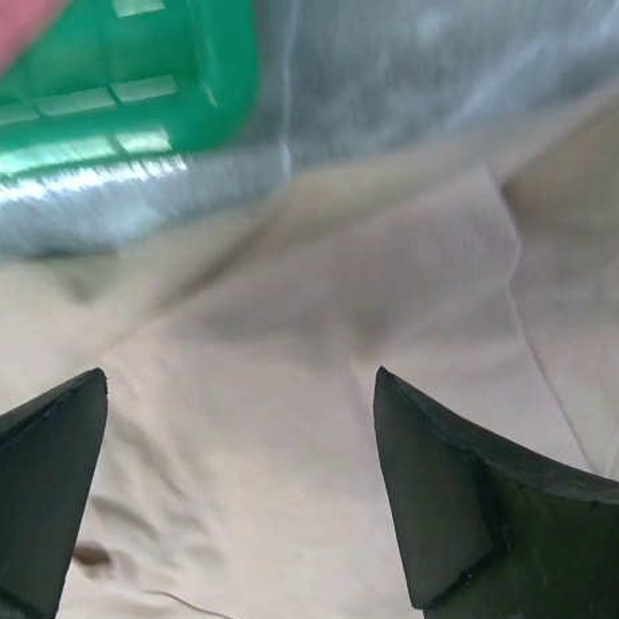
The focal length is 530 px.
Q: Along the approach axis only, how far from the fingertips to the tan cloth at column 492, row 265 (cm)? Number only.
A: 5
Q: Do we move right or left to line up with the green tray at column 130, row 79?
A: left
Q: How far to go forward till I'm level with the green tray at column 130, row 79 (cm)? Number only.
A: 8
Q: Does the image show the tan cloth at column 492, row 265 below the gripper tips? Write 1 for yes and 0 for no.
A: 0
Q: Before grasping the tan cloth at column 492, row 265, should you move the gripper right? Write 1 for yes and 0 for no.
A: 1
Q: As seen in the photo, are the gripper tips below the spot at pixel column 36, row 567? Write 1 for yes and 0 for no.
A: 0
